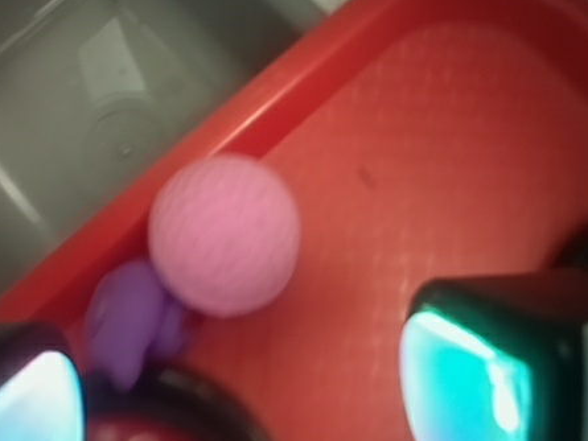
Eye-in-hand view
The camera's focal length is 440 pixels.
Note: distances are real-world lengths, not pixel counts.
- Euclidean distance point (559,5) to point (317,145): 94 millimetres.
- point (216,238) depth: 105 millimetres.
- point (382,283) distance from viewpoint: 136 millimetres.
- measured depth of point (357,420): 129 millimetres.
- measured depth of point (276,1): 156 millimetres.
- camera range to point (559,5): 142 millimetres.
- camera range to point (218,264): 105 millimetres.
